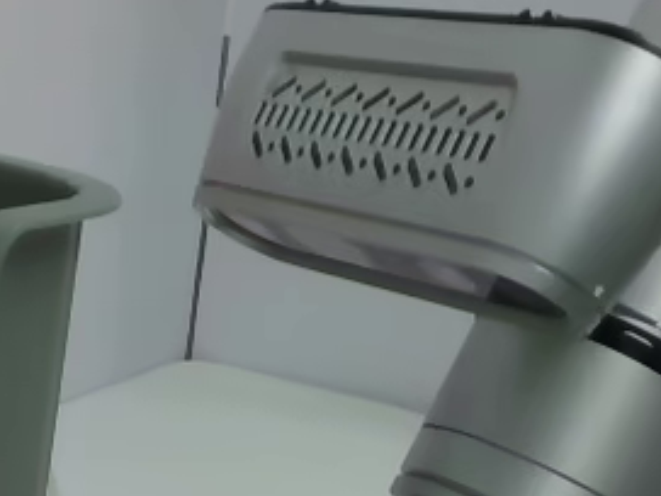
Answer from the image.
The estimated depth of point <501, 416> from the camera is 286 mm.
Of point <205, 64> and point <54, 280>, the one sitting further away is point <205, 64>.
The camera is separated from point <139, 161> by 856 mm.
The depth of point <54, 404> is 331 mm.
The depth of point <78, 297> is 823 mm.
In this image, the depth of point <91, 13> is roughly 785 mm.
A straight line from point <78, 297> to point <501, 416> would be 564 mm long.
